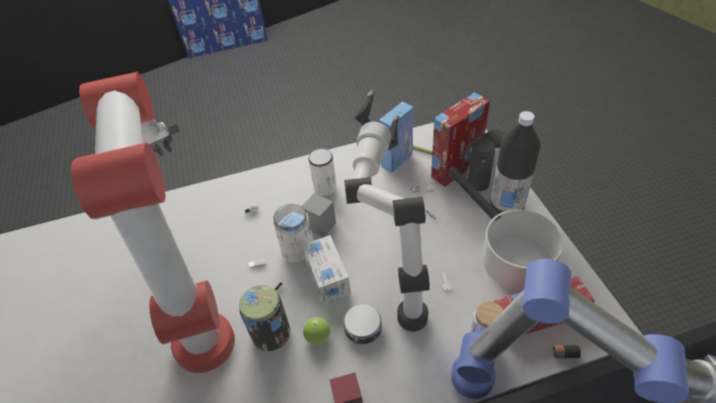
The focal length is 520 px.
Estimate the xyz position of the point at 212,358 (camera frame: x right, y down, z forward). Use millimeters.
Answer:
(-309, 332, 1108)

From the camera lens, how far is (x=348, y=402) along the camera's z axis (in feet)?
3.32

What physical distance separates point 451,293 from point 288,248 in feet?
1.31

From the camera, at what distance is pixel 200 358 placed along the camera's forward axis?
1110mm

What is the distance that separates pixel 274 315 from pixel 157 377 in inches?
11.94

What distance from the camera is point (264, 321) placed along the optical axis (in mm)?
1059

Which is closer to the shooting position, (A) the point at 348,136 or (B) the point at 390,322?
(B) the point at 390,322

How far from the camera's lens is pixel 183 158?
2559 millimetres

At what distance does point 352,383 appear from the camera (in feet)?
3.39

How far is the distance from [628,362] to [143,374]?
3.094 ft

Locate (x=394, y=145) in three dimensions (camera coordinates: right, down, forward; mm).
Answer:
(87, -135, 1253)

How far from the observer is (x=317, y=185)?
1421mm

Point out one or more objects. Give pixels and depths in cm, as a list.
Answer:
- battery (566, 352): 107.8 cm
- bottle (515, 165): 120.2 cm
- box (327, 269): 119.4 cm

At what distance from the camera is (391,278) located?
125.5 cm

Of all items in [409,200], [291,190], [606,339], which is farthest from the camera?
[291,190]

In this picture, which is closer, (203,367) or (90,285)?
(203,367)

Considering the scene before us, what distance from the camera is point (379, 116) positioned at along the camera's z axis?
8.796 feet

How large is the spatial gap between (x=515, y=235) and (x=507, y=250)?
5.3 cm
